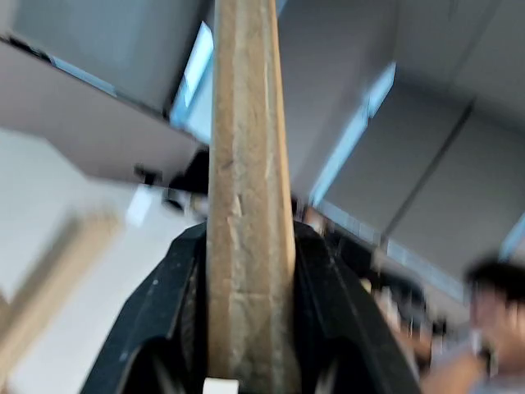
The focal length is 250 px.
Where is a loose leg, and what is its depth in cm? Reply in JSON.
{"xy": [247, 124], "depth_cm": 7.5}
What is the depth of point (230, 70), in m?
0.082
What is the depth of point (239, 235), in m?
0.067
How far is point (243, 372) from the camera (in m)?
0.060
